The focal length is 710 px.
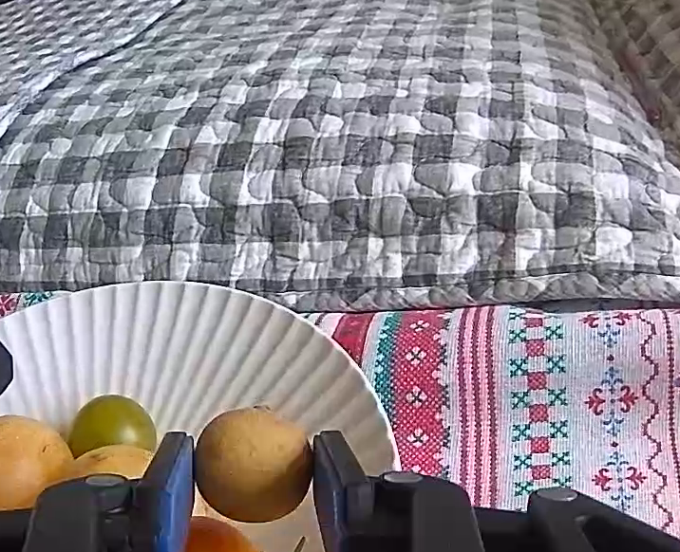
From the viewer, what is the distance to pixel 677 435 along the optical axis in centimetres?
21.3

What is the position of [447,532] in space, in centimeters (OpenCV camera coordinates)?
(1.4, 3.2, 8.4)

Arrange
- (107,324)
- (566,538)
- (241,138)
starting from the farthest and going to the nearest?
(241,138)
(107,324)
(566,538)

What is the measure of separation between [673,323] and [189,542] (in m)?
0.17

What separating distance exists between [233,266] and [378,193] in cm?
6.9

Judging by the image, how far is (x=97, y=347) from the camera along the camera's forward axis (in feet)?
0.84

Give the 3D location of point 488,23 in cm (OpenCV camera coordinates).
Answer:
(9.3, -15.3, 40.6)

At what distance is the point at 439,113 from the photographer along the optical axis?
310 mm

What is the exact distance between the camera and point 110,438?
0.696ft

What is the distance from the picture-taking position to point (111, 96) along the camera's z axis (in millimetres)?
388

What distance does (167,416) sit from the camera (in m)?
0.23

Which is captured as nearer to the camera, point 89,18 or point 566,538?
point 566,538

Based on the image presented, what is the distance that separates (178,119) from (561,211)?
0.644 ft

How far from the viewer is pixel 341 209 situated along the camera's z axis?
290mm

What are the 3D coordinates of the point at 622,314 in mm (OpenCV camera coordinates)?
(97, 13, 228)

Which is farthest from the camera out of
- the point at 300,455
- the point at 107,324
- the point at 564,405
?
the point at 107,324

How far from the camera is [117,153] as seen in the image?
0.34 m

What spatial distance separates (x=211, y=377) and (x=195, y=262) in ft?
0.27

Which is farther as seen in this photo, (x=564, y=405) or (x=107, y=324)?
(x=107, y=324)

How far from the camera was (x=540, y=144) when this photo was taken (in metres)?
0.28

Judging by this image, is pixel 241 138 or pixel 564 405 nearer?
pixel 564 405

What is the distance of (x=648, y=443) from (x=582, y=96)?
17.8 centimetres

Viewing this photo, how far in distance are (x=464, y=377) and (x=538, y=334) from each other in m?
0.03
